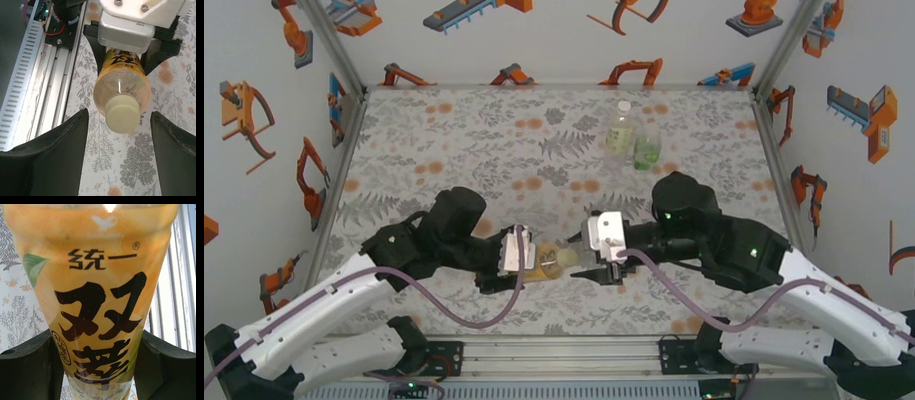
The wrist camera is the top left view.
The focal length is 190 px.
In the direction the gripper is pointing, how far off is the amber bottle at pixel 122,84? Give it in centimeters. About 4.2 cm, forward only.
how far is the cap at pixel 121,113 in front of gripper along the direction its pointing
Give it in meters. 0.005 m or so.
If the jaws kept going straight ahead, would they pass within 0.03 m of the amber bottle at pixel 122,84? Yes.
